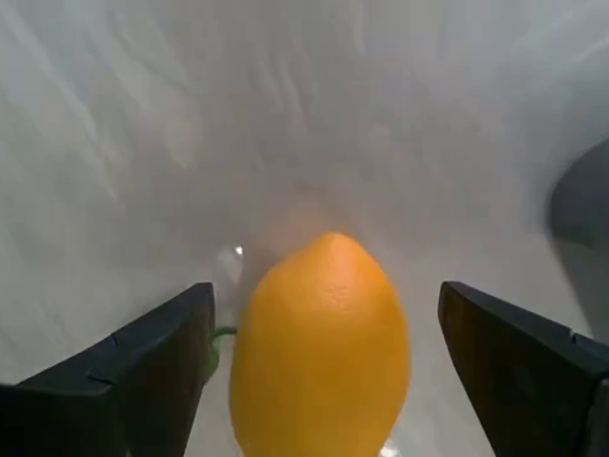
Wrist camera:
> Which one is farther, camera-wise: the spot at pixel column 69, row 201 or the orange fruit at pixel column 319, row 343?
The spot at pixel column 69, row 201.
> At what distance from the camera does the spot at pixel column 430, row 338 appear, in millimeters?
About 173 millimeters.
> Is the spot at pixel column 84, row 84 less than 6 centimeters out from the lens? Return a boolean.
False
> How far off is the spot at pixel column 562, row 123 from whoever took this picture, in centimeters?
About 16.0 centimeters.
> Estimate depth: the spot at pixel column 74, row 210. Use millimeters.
About 142 millimeters.
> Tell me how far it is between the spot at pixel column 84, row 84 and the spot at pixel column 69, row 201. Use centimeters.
About 4.0 centimeters.
